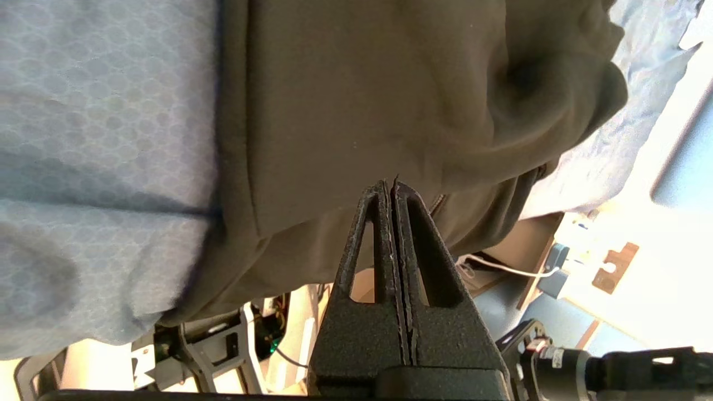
- I need to know which is nearer the camera, the surface at column 420, row 43 or the surface at column 138, row 190.
= surface at column 138, row 190
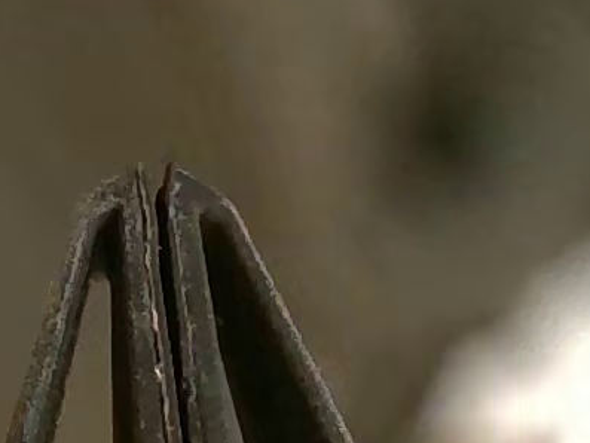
- I need to know which is nearer the camera, the surface at column 265, row 179 or the surface at column 20, row 302.
= surface at column 20, row 302
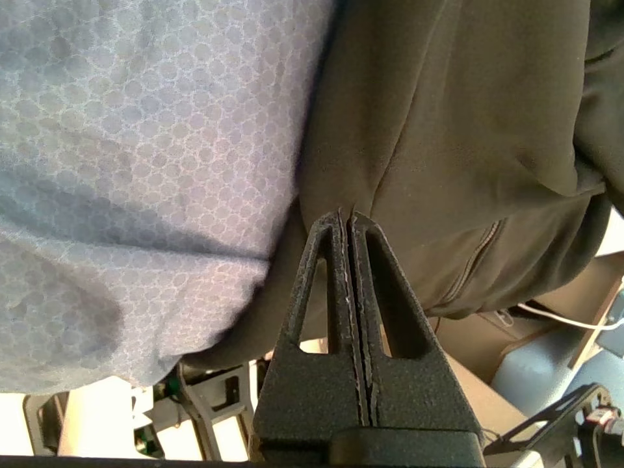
- I need to know which is nearer the camera, the surface at column 394, row 48 or the surface at column 571, row 354.
= surface at column 394, row 48
